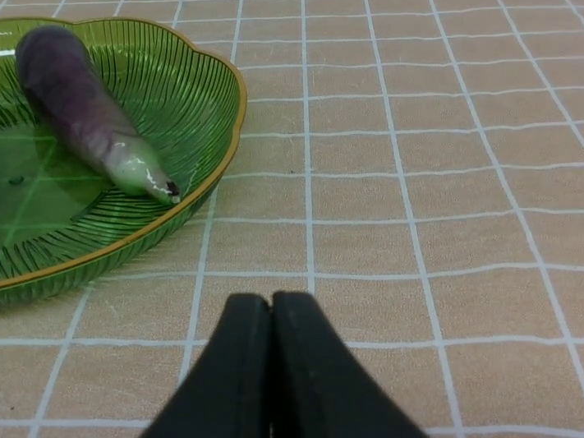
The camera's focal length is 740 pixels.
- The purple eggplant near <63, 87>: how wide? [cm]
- Approx. 3.4 centimeters
